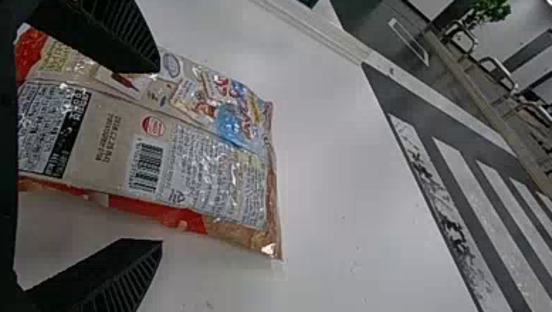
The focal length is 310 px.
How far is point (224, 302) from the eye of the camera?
22.2cm

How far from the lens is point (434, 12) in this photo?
9.91 m

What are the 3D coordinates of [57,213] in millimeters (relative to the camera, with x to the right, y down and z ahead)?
(-137, 36, 192)

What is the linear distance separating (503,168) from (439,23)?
25.340 ft

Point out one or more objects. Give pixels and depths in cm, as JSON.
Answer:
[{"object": "bag", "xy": [205, 162], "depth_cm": 21.9}]

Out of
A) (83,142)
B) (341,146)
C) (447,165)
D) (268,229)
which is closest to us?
(83,142)

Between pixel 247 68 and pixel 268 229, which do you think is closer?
pixel 268 229

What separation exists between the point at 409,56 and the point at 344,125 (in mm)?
5421

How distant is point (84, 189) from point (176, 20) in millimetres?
298

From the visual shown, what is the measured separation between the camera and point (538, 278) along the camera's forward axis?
2.67 meters

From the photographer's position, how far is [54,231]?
0.19 metres

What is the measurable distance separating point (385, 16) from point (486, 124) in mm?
2979

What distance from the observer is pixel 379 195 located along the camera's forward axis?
16.89 inches

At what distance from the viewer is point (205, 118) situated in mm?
240

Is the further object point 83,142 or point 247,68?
point 247,68

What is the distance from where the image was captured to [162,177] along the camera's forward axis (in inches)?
7.72

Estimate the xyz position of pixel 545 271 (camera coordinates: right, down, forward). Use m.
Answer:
(2.529, 1.087, 2.877)

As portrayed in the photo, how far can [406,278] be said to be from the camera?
0.35 m
